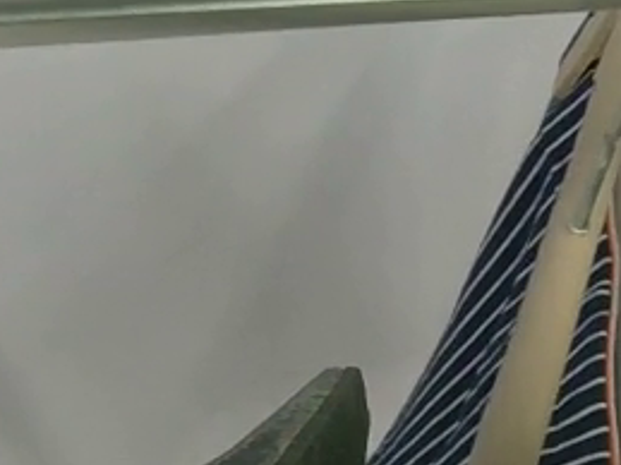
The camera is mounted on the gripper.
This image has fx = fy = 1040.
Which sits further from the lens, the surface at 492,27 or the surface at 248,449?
the surface at 492,27
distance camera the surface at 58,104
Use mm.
414 mm
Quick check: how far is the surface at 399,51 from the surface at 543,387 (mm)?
275 mm
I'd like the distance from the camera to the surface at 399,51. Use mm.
427 mm
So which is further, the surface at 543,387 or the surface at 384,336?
the surface at 384,336
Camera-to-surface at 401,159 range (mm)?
469 mm
